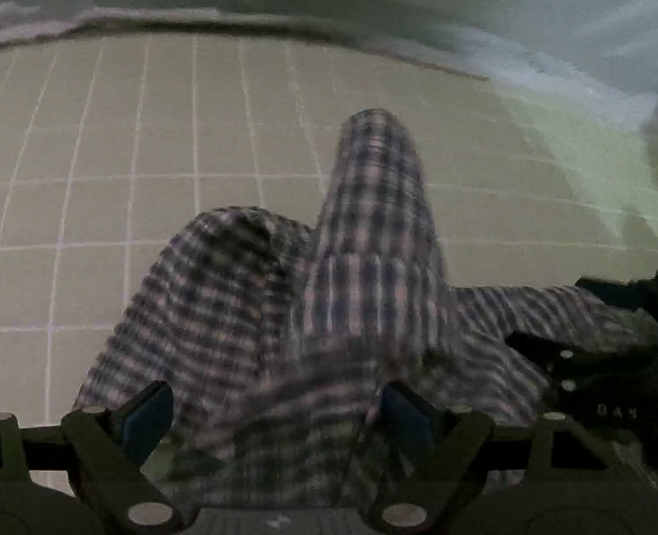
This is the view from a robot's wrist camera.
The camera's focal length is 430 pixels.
- Which is closest to the camera between the point at (x=37, y=387) and the green gridded mat near (x=46, y=190)? Answer in a sentence.
- The point at (x=37, y=387) is in front.
- Determine the distance from the point at (x=462, y=474) to the green gridded mat near (x=46, y=190). Answer in a sentence.
- It comes to 29.8 cm.
- In three-dimensional space, how far apart are the point at (x=45, y=190) and the point at (x=23, y=346)? Answer in a sentence.
- It comes to 11.4 cm.
- The point at (x=45, y=190) — depth? Answer in a sentence.
- It's roughly 24.9 cm from the lens.
- What distance is the point at (x=23, y=346) from the camera at? Tell me briefly.
- Close to 20.0 cm.
- how far away is the point at (x=2, y=374) from the point at (x=250, y=516)
Answer in a sentence.
- I get 21.7 cm.
